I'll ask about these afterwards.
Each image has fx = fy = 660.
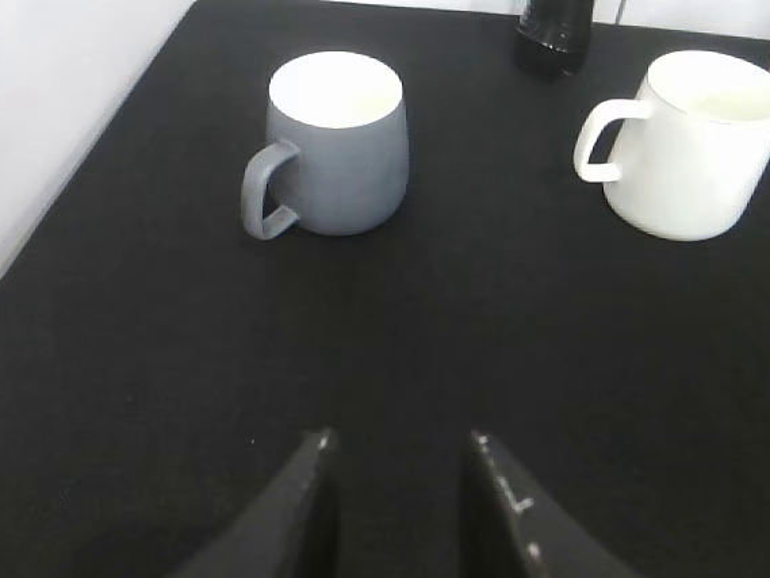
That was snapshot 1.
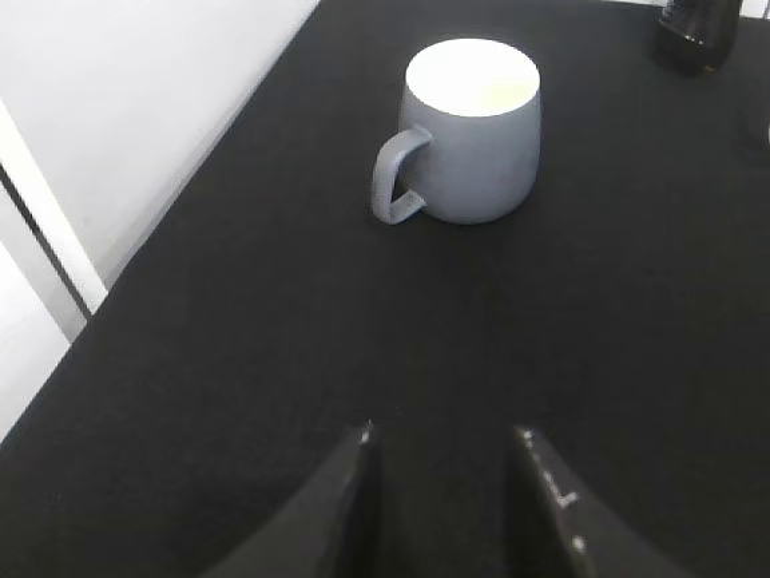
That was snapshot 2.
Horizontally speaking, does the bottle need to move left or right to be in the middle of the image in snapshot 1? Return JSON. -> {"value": "left"}
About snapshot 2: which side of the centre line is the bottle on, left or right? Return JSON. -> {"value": "right"}
